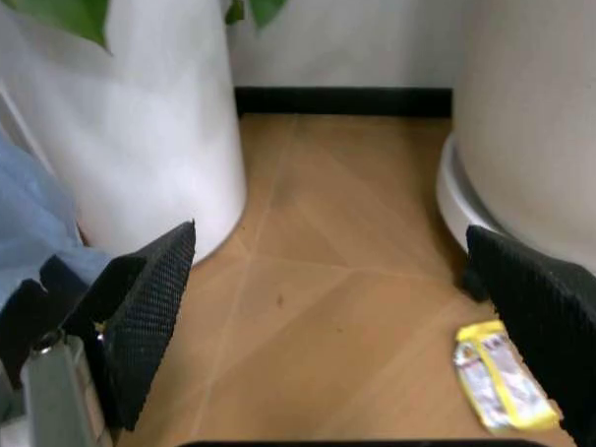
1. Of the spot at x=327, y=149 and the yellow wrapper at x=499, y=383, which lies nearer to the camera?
the yellow wrapper at x=499, y=383
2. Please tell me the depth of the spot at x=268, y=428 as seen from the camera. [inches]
around 19 in
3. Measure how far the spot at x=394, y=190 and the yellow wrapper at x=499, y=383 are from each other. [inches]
around 15 in
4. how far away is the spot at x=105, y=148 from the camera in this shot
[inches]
around 20 in
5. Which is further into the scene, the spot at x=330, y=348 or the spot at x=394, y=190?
the spot at x=394, y=190
